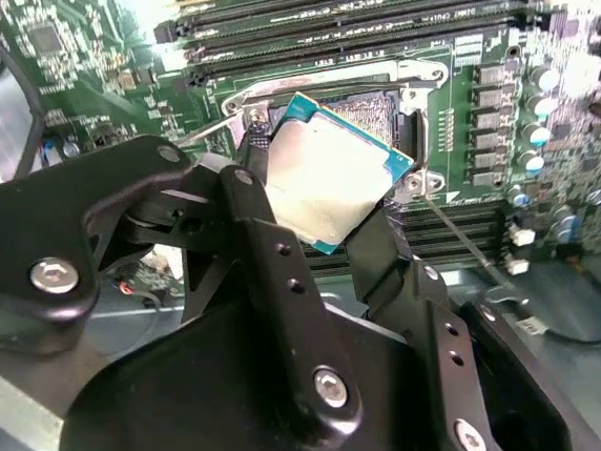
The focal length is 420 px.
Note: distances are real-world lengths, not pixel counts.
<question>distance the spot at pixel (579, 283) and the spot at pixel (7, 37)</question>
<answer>The distance is about 30.8 centimetres.</answer>
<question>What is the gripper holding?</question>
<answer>It is holding a square computer chip with a silver top.</answer>
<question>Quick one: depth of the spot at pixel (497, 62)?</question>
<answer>The camera is 17.9 centimetres from the spot at pixel (497, 62).</answer>
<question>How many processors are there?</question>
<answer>Just one.</answer>
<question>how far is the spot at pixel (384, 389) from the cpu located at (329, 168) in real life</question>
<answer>Approximately 7.9 centimetres.</answer>
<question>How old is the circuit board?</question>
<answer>I can't tell the circuit board's age from the photo.</answer>
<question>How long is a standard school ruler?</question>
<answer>About 30 centimetres.</answer>
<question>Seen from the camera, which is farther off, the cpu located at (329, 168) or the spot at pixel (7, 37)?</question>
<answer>The spot at pixel (7, 37) is the more distant one.</answer>
